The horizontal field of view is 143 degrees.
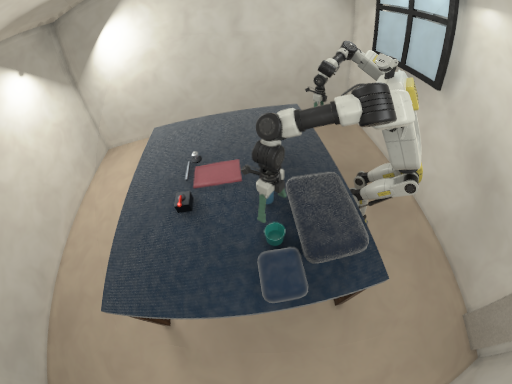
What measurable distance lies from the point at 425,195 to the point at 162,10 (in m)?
3.79

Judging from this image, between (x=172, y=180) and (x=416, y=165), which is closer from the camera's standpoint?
(x=416, y=165)

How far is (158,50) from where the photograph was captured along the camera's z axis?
2092mm

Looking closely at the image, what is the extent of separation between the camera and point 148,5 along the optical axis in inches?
61.70

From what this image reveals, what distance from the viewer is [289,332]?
122.7 centimetres

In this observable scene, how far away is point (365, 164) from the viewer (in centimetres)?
225.7

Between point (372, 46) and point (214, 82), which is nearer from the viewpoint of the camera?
point (372, 46)

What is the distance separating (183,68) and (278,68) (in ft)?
4.42

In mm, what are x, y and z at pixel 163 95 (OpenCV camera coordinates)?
(-1381, -1441, 2619)

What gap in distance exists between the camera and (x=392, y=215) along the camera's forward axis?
69.35 inches

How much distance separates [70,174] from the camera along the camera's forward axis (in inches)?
81.63

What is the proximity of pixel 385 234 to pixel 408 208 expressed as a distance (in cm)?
50.0

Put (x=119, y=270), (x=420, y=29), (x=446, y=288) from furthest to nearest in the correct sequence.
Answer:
(x=446, y=288)
(x=420, y=29)
(x=119, y=270)

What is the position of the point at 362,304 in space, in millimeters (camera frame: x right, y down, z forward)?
(828, 875, 1281)

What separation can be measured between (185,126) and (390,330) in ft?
8.11

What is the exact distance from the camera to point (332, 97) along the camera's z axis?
3.00 metres

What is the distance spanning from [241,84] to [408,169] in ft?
8.31

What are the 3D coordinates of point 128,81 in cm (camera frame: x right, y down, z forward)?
(-187.6, -162.6, 230.8)

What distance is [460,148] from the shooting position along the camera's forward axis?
1.11 metres

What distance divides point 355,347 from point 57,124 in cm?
409.6

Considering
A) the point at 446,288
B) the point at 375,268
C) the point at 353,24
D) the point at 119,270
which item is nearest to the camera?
the point at 375,268

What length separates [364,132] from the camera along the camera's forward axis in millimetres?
2699

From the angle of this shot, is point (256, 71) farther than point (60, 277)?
Yes
